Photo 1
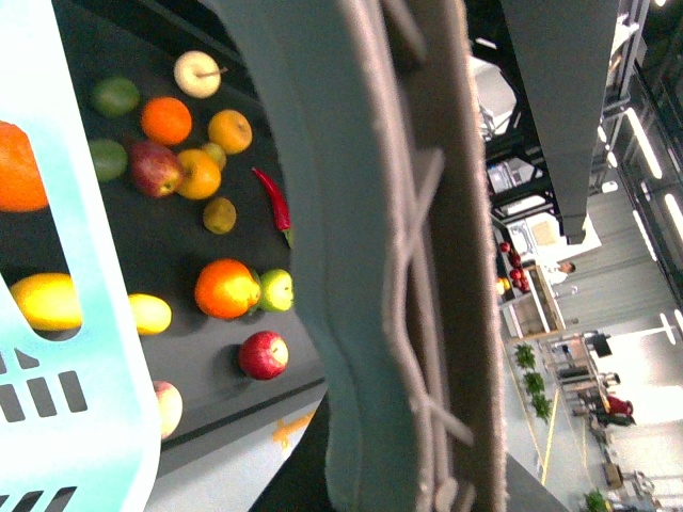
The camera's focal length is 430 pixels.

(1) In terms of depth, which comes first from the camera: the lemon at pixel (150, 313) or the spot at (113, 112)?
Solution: the lemon at pixel (150, 313)
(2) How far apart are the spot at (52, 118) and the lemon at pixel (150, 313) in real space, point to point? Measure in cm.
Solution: around 36.4 cm
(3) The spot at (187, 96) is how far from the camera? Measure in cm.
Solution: around 76.4 cm
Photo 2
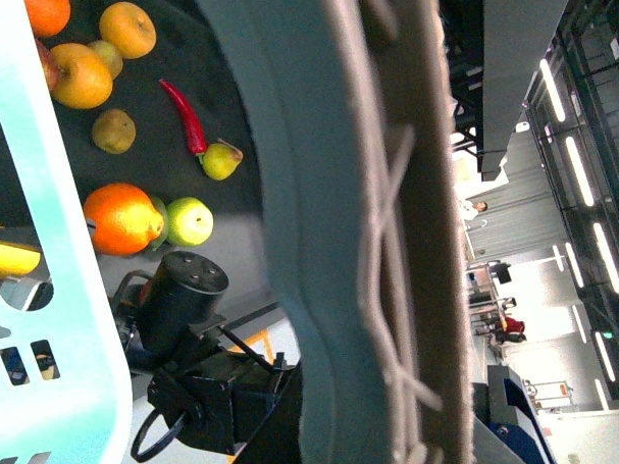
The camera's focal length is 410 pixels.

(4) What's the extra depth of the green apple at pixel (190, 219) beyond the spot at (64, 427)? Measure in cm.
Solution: around 40.9 cm
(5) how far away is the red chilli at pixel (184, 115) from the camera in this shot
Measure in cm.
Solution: around 74.4 cm
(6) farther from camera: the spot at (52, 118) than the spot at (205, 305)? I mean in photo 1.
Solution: no
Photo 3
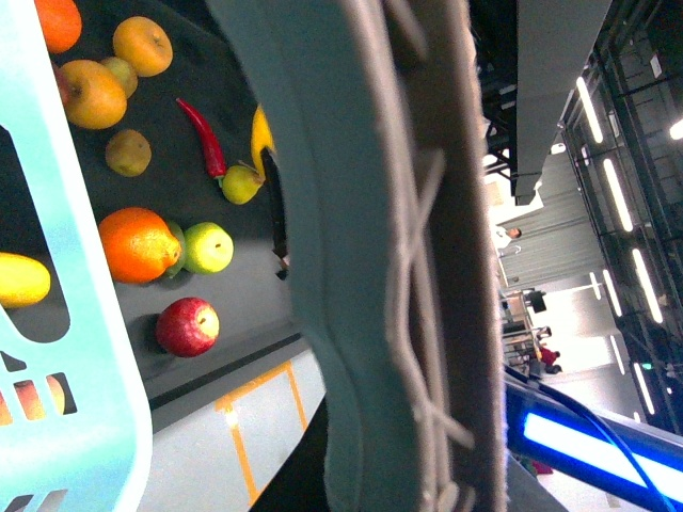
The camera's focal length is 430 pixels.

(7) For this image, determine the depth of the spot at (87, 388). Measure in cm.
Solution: around 19.9 cm
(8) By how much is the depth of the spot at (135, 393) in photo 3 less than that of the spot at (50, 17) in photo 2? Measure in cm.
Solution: 27.4 cm
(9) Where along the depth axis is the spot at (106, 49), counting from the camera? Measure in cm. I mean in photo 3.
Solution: around 58.8 cm
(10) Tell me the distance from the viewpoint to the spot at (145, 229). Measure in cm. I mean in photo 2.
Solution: around 50.4 cm
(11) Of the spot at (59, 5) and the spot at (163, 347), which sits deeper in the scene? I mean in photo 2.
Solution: the spot at (59, 5)
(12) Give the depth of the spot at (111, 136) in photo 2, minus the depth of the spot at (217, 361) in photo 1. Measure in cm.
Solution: -9.4 cm
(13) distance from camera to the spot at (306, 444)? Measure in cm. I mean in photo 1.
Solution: around 6.8 cm
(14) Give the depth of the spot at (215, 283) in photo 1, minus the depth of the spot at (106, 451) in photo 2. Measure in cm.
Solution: 41.9 cm
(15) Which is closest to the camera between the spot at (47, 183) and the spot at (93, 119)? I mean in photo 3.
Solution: the spot at (47, 183)
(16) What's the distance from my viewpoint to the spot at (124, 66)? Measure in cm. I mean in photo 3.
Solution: around 56.9 cm
